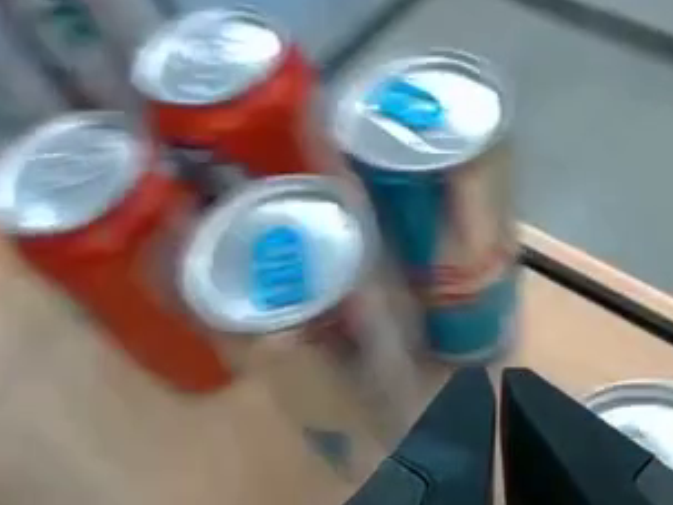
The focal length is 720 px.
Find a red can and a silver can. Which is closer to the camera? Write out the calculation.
Red can: at (225, 76), depth ≈ 25.9 cm
Silver can: at (283, 276), depth ≈ 19.3 cm
Comparison: 19.3 < 25.9
Closer to the camera: silver can
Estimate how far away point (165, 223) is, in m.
0.25
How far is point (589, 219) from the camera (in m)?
1.42
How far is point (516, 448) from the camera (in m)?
0.09
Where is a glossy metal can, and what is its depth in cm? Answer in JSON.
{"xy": [423, 112], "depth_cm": 21.8}
